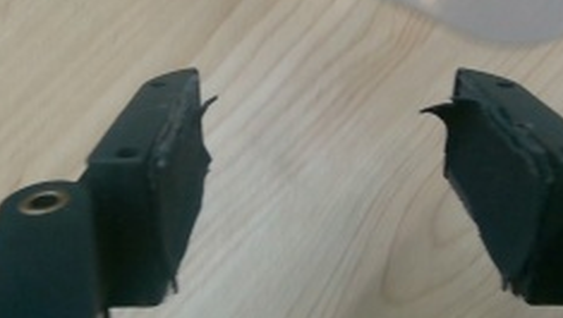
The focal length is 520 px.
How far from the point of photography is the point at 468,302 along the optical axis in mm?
143

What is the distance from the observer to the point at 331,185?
165 mm

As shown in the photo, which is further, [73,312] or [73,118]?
[73,118]

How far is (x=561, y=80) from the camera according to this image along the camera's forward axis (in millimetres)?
158

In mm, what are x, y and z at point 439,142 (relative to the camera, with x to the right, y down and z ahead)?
(49, -5, 161)

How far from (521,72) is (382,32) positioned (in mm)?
48

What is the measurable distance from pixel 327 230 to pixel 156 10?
118mm

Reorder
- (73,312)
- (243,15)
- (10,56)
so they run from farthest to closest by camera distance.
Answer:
1. (10,56)
2. (243,15)
3. (73,312)

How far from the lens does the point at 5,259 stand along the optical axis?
6.5 centimetres

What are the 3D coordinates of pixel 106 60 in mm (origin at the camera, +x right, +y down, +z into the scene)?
(-71, -40, 209)

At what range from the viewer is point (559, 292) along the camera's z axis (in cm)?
8.2

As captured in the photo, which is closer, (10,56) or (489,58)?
(489,58)

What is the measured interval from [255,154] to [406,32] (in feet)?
0.222

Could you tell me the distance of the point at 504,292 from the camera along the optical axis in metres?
0.142

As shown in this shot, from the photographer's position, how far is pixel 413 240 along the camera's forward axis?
0.502 ft

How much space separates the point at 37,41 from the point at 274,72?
0.367ft

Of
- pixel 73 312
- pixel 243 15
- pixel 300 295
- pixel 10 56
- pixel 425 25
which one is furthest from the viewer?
pixel 10 56

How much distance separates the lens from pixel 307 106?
17.8cm

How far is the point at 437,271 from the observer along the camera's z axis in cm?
14.8

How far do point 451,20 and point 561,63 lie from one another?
38mm

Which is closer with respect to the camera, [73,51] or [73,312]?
[73,312]

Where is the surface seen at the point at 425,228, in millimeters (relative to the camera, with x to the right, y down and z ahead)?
(42, 20, 153)

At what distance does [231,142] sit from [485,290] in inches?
3.61
